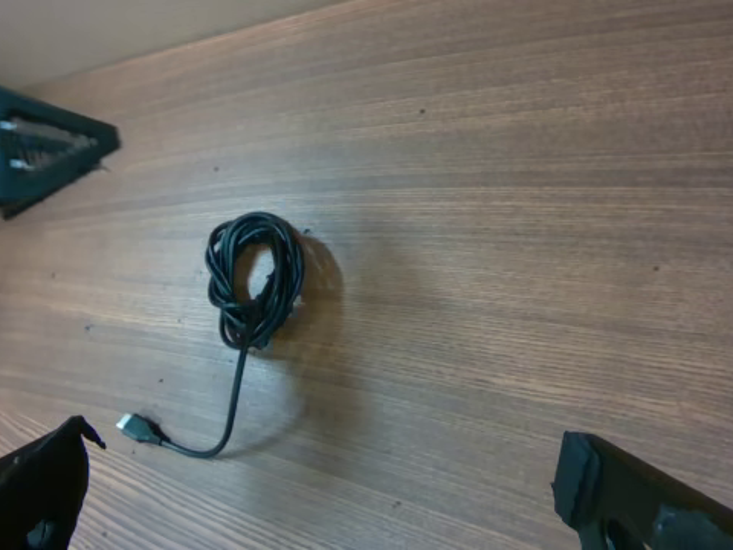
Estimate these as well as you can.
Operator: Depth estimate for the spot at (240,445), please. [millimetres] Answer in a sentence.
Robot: The spot at (240,445) lies at roughly 401 millimetres from the camera.
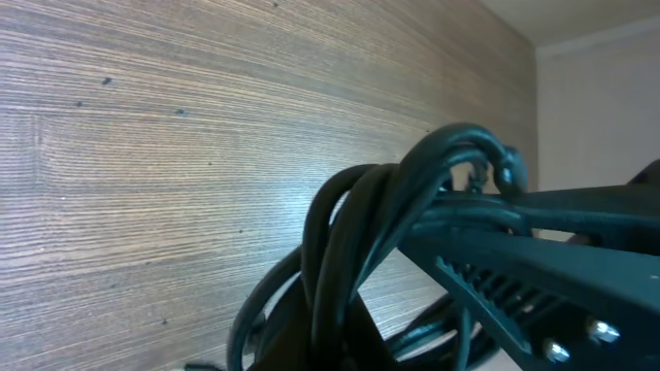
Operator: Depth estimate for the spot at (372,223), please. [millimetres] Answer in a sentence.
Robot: The spot at (372,223) lies at roughly 87 millimetres from the camera.
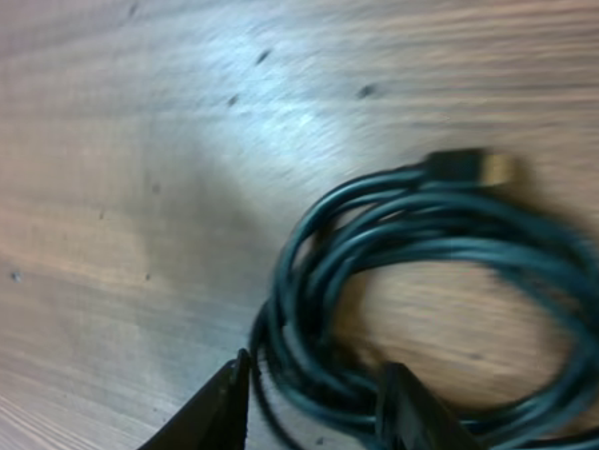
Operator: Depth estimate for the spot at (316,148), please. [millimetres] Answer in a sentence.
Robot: The spot at (316,148) lies at roughly 181 millimetres from the camera.
